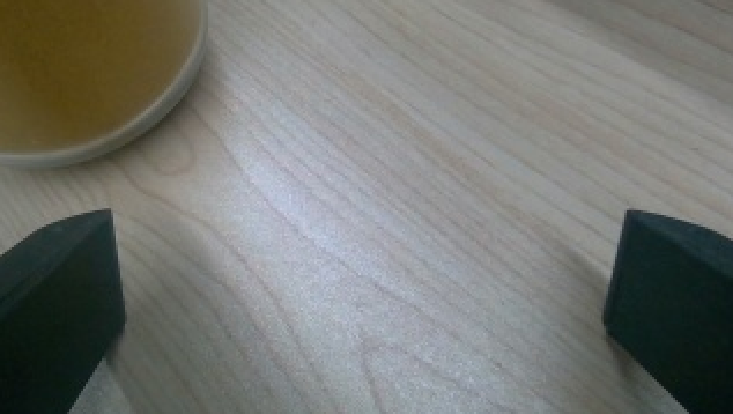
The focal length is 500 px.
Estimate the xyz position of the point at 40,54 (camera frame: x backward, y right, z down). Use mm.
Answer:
(-68, -47, -22)

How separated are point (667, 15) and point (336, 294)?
0.10 m

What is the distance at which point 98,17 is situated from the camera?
0.07m

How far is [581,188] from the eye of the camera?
97 mm

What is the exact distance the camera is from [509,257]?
8.9cm

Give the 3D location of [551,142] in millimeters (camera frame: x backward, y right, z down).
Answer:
(-101, 35, -13)

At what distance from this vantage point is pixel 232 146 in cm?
9.6

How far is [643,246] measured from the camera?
6.8 centimetres

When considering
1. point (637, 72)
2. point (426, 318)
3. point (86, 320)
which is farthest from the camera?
point (637, 72)

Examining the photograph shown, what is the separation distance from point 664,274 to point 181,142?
8.1 centimetres

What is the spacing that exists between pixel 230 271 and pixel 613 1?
0.10m

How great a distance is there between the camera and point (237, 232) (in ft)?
0.29

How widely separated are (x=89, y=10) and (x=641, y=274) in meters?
0.08

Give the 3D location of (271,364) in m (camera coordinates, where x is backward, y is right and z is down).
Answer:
(-0.079, -0.015, 0.025)

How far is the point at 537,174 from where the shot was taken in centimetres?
9.7

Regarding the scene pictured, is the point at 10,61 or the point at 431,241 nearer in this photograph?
the point at 10,61

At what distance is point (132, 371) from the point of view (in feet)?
0.25

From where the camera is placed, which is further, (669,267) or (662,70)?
(662,70)

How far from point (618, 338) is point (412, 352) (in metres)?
0.03

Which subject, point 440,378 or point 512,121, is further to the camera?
point 512,121

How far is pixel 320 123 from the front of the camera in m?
0.10

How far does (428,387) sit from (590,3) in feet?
0.31

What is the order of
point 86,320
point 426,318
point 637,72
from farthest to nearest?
point 637,72 → point 426,318 → point 86,320
